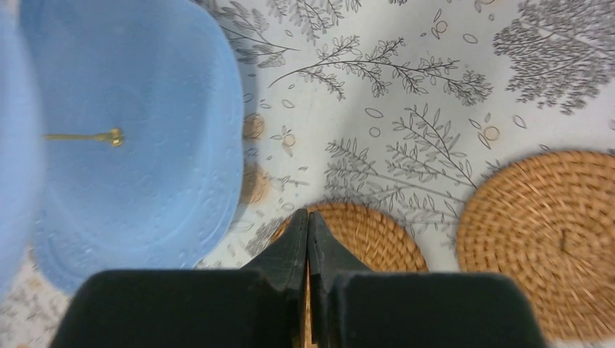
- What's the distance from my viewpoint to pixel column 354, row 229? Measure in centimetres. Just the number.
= 19.1
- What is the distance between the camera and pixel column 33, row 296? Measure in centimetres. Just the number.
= 31.0
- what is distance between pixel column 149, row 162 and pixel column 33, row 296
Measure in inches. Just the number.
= 8.3
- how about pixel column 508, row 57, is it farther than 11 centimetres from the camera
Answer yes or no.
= Yes
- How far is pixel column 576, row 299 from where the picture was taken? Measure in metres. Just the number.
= 0.158
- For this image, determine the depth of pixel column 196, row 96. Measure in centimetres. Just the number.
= 22.1
